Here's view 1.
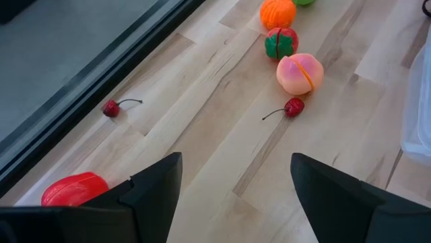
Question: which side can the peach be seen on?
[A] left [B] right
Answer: [B] right

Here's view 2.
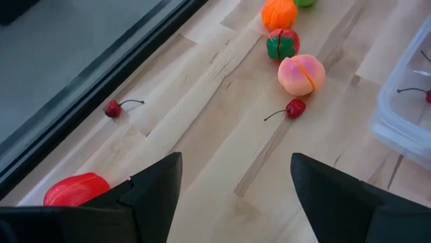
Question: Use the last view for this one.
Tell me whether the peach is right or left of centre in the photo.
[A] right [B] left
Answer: [A] right

